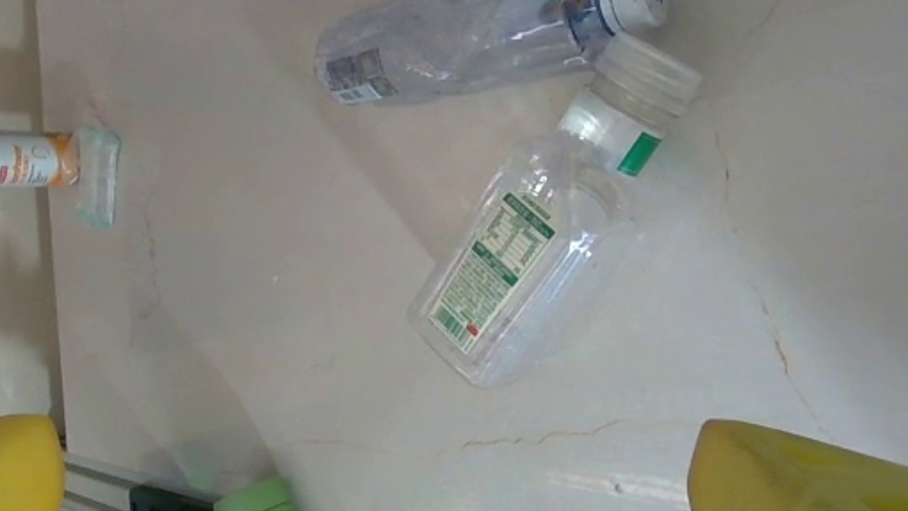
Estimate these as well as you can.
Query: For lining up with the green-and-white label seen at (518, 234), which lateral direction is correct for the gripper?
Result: right
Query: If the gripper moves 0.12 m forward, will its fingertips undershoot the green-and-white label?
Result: Yes.
